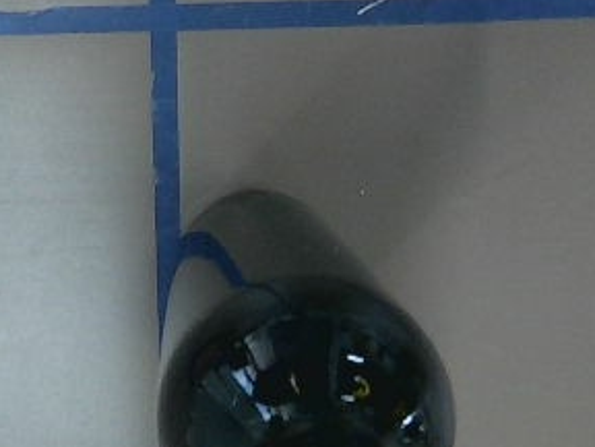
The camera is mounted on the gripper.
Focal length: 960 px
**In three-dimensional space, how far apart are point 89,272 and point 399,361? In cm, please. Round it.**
About 18 cm

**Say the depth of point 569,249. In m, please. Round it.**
About 0.39 m

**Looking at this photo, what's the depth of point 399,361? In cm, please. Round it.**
About 22 cm

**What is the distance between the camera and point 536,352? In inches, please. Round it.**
About 16 in

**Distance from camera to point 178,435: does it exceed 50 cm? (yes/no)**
No

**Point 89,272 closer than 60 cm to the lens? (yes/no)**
Yes

